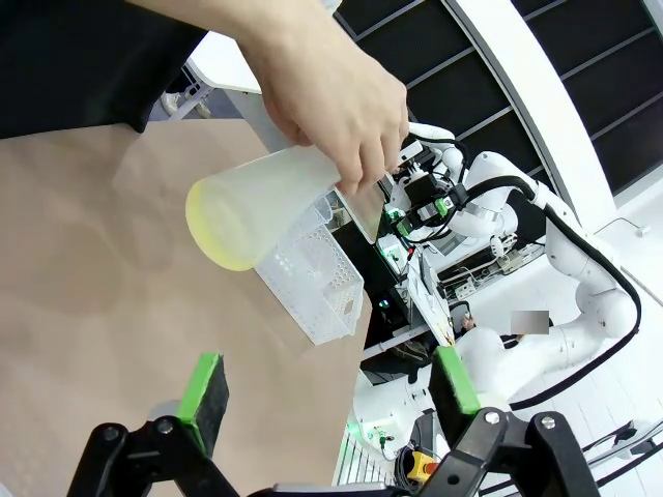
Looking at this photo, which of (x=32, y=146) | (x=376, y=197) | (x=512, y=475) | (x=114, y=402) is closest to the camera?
(x=512, y=475)

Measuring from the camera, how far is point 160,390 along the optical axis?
32.6 centimetres

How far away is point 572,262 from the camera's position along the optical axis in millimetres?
669

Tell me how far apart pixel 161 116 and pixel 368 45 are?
2.80 metres

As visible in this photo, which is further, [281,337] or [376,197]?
[376,197]

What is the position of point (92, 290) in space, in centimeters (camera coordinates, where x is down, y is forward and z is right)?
(3.4, 31.3, -23.0)

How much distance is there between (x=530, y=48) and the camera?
3328 mm

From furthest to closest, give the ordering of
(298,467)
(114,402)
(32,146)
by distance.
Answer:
(298,467)
(32,146)
(114,402)

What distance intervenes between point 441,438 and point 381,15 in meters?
4.25

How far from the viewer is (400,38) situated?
373.5 centimetres

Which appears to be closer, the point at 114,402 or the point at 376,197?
the point at 114,402

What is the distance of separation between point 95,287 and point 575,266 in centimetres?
82.3

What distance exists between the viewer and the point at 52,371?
236mm

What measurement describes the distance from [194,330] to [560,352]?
0.74m

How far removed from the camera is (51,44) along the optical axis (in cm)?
23.2

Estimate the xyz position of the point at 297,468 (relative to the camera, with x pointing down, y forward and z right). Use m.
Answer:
(0.275, 0.429, -0.042)

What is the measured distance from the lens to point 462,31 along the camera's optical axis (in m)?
3.53

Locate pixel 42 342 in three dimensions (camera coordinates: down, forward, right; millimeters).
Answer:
(72, 241, -238)

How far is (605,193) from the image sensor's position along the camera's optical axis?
3.75m

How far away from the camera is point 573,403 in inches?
92.39

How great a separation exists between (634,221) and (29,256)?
4994 mm

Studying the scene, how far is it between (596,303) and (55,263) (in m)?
0.92

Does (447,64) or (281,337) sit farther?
(447,64)
